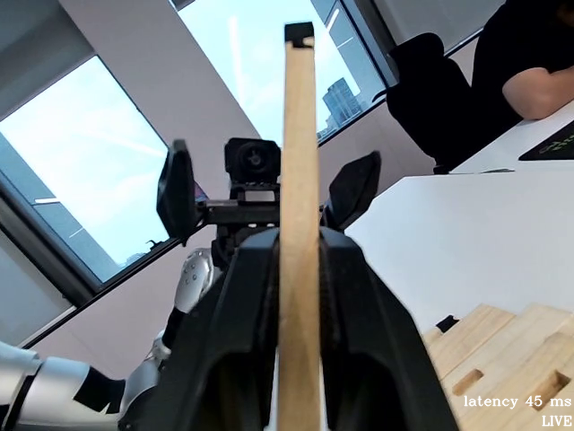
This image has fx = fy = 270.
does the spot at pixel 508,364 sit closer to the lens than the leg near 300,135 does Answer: No
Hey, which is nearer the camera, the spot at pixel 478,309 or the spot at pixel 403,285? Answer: The spot at pixel 478,309
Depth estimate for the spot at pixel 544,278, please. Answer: 296 millimetres
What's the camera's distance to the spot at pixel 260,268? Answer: 71 millimetres
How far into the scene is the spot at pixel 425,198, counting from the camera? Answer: 651 millimetres
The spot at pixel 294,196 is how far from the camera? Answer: 88 millimetres
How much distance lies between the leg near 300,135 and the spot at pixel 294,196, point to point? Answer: 23 millimetres
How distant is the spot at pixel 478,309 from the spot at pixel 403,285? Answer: 140 millimetres
